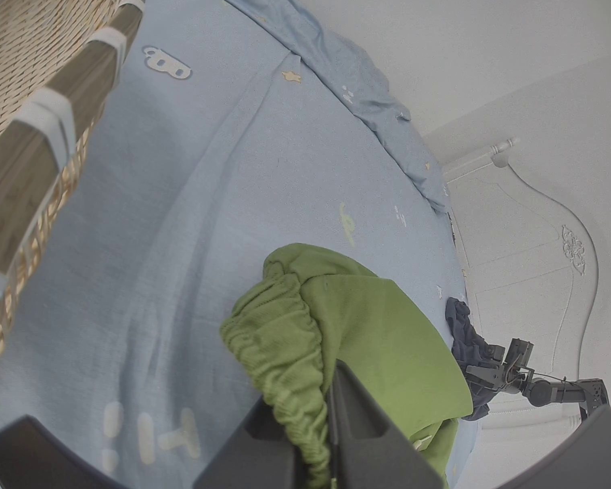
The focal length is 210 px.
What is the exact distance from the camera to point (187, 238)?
0.349 ft

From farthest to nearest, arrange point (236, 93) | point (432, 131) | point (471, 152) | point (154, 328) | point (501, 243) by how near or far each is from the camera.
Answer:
point (432, 131) > point (471, 152) > point (501, 243) > point (236, 93) > point (154, 328)

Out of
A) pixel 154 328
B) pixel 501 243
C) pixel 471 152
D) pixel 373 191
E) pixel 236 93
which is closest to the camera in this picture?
pixel 154 328

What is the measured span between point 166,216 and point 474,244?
117.7cm

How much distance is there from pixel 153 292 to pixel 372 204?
28.3 centimetres

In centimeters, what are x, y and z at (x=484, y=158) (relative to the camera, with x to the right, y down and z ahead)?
(102.8, -50.7, 92.0)

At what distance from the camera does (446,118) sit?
4.183ft

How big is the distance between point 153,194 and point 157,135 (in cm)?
4.4

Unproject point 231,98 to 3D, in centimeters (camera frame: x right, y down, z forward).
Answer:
(-6.8, -13.3, 16.4)

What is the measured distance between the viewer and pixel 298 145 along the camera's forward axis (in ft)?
0.69

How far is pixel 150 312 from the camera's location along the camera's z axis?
8.1 cm

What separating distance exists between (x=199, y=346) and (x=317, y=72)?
0.46 meters

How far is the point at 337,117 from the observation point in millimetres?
328

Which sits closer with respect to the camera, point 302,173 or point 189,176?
point 189,176

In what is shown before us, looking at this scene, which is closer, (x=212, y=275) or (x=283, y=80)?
(x=212, y=275)

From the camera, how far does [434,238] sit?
568 millimetres

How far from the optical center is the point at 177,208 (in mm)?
107

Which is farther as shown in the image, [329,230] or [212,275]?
[329,230]

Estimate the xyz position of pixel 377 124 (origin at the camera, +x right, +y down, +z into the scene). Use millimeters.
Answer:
(164, -283, 436)

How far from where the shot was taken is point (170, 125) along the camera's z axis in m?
0.12

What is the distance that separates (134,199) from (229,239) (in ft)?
0.19

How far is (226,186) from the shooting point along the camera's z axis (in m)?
0.13

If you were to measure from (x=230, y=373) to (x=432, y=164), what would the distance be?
822mm
